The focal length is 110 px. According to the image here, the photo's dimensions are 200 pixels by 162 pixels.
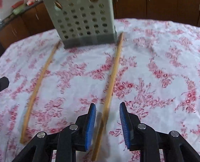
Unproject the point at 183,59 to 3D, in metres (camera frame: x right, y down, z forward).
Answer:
(0.158, -0.041, 0.162)

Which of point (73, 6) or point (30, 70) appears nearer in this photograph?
point (73, 6)

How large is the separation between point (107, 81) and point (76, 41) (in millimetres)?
127

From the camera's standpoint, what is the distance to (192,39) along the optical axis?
19.3cm

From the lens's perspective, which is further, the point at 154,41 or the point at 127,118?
the point at 154,41

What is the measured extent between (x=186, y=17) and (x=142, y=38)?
4.568 ft

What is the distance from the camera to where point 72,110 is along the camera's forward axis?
0.144 m

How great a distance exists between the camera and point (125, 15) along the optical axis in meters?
1.123

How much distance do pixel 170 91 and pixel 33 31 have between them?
6.534ft

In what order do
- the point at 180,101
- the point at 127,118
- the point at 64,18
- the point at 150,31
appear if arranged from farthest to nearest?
the point at 150,31
the point at 64,18
the point at 180,101
the point at 127,118

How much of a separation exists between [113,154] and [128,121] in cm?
5.0

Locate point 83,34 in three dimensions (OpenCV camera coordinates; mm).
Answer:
(-35, -96, 213)

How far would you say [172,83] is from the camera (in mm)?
137

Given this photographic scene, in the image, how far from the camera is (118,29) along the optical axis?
25.6cm

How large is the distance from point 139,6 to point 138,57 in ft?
3.951

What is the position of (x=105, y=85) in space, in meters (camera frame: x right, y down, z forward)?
(0.008, 0.007, 0.158)

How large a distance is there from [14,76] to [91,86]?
226 mm

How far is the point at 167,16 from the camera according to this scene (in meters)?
0.978

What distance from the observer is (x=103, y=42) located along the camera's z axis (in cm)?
22.4

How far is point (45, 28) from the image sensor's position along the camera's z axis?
1.402 m

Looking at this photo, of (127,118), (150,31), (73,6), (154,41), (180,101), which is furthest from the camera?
(150,31)

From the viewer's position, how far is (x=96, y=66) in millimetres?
187
